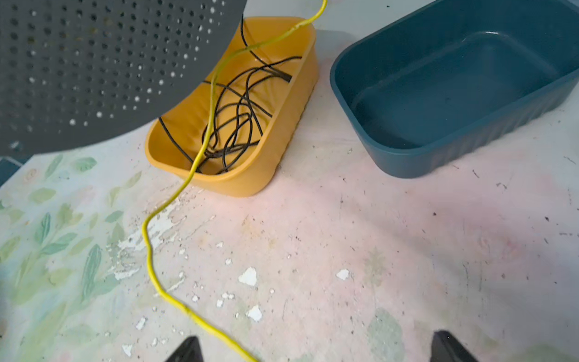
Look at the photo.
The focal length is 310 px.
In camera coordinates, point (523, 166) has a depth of 29.1 centimeters.
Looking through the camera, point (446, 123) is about 33.7 centimeters away.
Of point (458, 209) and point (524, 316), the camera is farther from point (458, 209).
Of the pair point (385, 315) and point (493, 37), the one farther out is point (493, 37).
